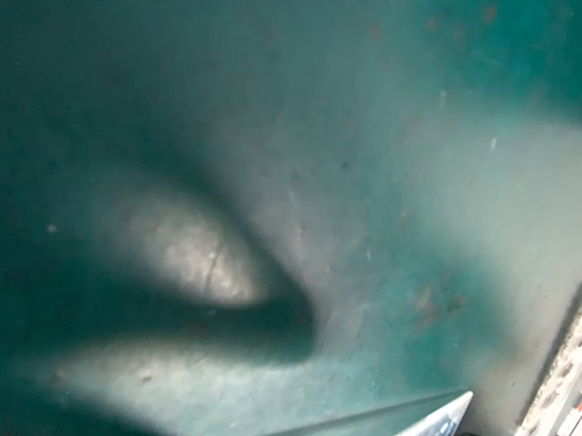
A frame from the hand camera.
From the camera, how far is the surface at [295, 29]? About 0.067 m.
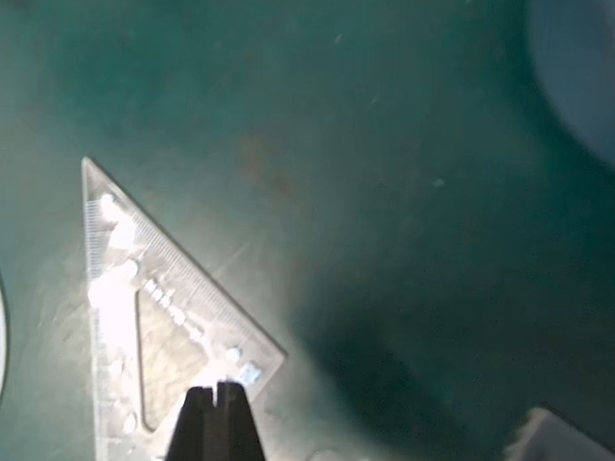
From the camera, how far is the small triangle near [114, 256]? About 0.145 m.
